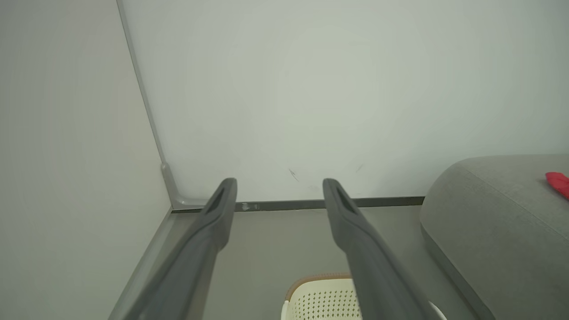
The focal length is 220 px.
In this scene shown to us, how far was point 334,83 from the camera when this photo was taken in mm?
745

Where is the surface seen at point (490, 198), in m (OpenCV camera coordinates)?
(0.475, 0.102, 0.489)

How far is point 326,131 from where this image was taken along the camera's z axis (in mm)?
819

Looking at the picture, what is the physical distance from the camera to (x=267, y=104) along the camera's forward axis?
77.2 cm

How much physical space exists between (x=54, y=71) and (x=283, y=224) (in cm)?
78.9

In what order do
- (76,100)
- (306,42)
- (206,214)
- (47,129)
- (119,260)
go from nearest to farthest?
(206,214)
(47,129)
(76,100)
(119,260)
(306,42)

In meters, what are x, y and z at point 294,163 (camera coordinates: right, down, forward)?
(0.038, 0.036, 0.875)

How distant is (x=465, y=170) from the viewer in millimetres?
581

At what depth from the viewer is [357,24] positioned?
668mm

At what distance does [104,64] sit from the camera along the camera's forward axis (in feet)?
1.836

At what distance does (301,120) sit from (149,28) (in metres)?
0.565

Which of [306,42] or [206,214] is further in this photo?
[306,42]

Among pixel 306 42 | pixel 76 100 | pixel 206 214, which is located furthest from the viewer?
pixel 306 42

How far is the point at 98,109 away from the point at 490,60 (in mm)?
1201

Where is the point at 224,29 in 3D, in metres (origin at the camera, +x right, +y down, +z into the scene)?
(-0.184, -0.387, 0.669)

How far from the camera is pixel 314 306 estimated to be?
526mm

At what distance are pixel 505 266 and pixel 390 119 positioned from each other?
0.526 m

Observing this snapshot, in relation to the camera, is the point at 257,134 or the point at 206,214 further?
the point at 257,134

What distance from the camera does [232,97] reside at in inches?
29.85

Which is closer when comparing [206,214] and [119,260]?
[206,214]

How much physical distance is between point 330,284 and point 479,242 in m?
0.360

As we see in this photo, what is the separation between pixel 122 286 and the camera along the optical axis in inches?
22.25

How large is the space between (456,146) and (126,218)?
1182mm
